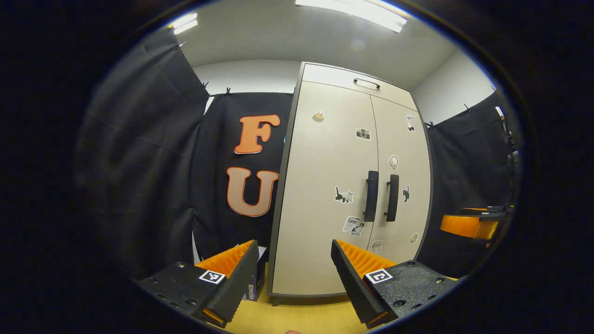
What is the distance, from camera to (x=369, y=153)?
39.5 cm

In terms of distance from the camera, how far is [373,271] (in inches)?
2.76

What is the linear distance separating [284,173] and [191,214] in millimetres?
814

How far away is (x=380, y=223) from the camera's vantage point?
1.154 ft

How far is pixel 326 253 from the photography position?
33.0 cm

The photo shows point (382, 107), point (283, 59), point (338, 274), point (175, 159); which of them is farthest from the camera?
point (283, 59)

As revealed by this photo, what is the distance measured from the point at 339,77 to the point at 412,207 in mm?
604

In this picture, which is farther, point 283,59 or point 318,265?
point 283,59

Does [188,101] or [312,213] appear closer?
[312,213]

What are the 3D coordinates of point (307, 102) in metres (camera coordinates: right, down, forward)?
(0.036, -0.236, 0.421)

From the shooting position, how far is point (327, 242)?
13.28 inches

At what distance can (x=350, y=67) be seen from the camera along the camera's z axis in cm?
179.0

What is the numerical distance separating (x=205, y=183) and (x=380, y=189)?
37.16 inches

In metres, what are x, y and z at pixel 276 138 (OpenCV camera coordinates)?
(-0.123, -0.219, 0.907)

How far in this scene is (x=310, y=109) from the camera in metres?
0.41

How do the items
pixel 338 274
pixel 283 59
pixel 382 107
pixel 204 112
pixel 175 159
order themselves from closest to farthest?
pixel 338 274
pixel 382 107
pixel 175 159
pixel 204 112
pixel 283 59

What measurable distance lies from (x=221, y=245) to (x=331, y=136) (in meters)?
1.00

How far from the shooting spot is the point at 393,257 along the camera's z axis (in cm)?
32.3

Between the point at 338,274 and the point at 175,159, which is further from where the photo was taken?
the point at 175,159

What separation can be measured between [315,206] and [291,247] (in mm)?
140

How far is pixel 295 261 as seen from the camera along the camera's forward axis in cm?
32.1

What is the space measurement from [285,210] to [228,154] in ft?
2.34

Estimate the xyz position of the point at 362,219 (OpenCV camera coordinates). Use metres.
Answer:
(0.180, 0.155, 0.354)
